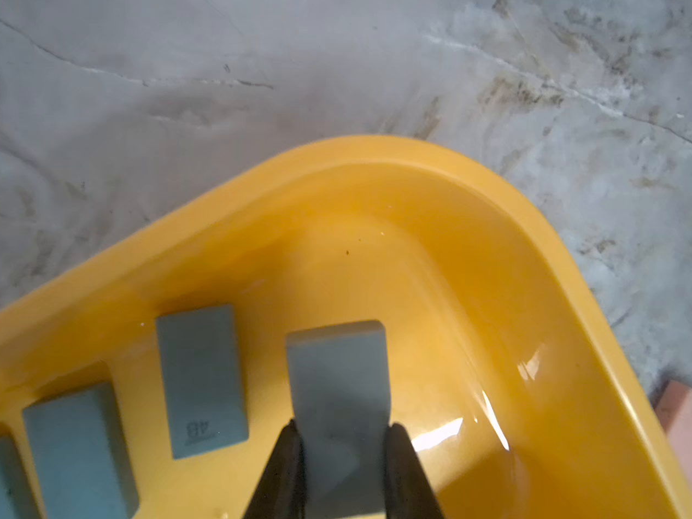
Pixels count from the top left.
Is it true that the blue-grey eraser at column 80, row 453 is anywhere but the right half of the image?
yes
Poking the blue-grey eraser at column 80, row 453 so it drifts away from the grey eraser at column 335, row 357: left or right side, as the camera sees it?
right
